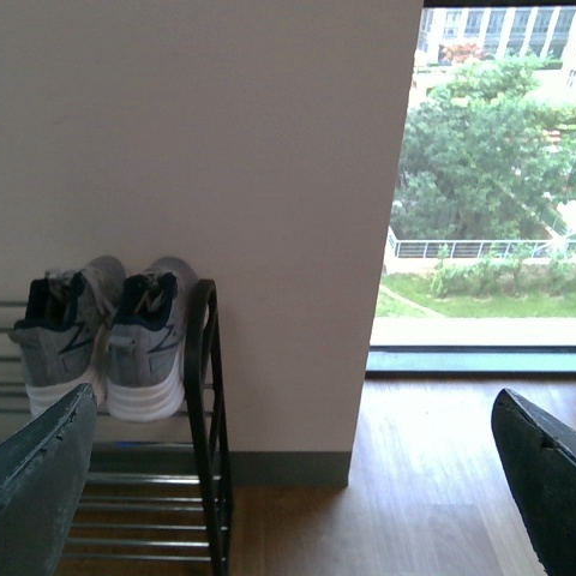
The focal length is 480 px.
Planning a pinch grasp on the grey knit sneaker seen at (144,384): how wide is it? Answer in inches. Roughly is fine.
3 in.

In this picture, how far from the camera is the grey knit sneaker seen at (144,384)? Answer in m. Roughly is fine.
0.46 m.

